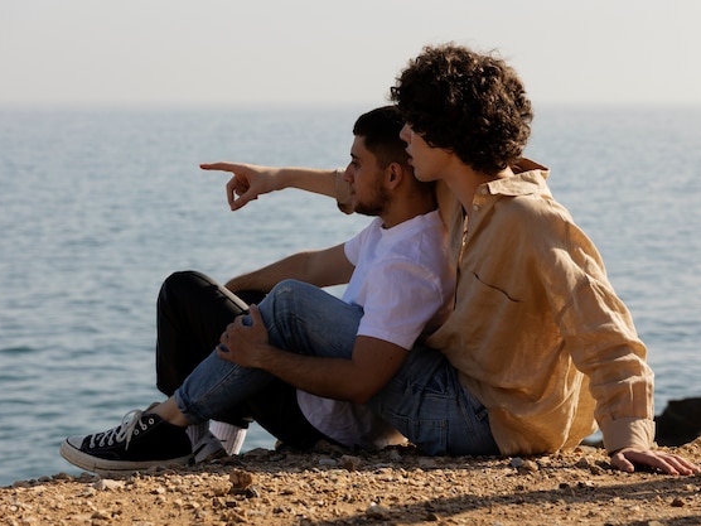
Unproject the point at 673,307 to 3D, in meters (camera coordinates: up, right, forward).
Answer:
(-0.98, 7.18, 29.12)

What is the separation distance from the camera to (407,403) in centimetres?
481

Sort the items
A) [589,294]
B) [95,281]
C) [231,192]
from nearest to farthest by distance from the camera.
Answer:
[589,294] → [231,192] → [95,281]

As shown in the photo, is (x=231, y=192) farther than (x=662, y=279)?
No

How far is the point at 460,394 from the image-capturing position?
4.75 meters

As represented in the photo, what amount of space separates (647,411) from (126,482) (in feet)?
6.07

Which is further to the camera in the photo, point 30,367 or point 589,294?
point 30,367

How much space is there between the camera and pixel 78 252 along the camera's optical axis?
37.8 metres

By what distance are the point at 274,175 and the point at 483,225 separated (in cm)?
134

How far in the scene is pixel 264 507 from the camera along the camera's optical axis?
14.0 ft

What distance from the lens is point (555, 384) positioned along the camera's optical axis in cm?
462

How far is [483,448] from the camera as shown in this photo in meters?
4.85

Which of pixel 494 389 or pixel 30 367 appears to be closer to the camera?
pixel 494 389

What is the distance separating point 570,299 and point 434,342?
2.02ft

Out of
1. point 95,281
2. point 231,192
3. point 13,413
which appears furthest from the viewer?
point 95,281

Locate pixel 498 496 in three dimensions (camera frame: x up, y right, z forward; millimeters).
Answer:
(-771, 490, 4339)

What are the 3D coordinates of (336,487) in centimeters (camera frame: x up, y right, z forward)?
(-76, -5, 446)

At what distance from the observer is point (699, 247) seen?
40.3 m

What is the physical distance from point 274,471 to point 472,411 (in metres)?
0.75

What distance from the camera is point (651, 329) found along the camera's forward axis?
26.1 metres

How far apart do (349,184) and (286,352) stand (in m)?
0.72

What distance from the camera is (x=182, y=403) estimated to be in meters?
4.96

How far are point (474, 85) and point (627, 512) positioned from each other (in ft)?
5.14
